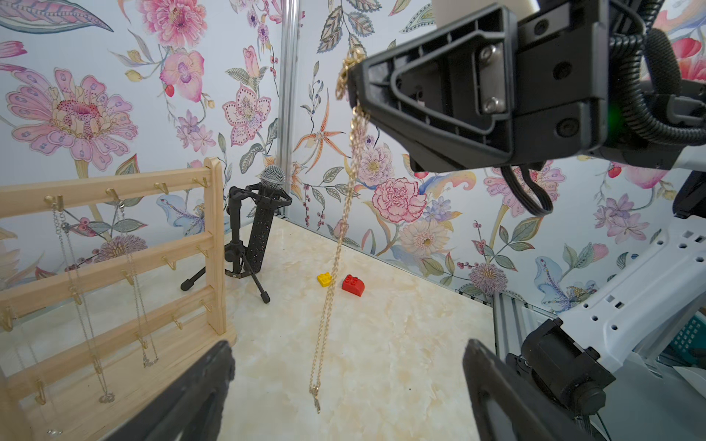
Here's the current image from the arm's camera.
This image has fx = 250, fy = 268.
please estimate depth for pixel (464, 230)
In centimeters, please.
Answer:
67
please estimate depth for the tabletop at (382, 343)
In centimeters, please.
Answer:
46
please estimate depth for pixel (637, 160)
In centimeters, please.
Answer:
17
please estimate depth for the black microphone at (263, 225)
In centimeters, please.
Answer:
54
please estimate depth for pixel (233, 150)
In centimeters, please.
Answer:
69
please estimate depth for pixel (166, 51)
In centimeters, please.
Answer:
48
